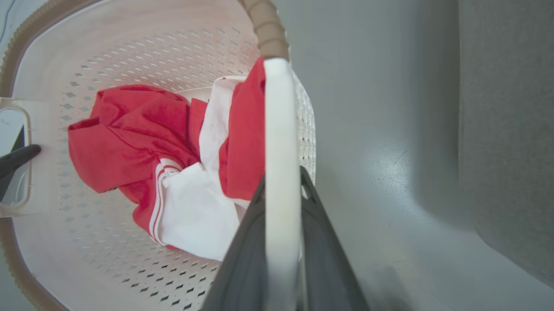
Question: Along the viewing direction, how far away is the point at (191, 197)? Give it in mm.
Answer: ~176 mm

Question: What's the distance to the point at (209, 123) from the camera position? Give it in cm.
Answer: ~18.0 cm

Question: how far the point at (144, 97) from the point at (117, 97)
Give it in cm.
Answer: ~2.6 cm

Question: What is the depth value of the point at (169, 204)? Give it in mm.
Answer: ~178 mm

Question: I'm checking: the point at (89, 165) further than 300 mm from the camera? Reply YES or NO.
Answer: NO

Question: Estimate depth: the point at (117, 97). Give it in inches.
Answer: ~7.8 in

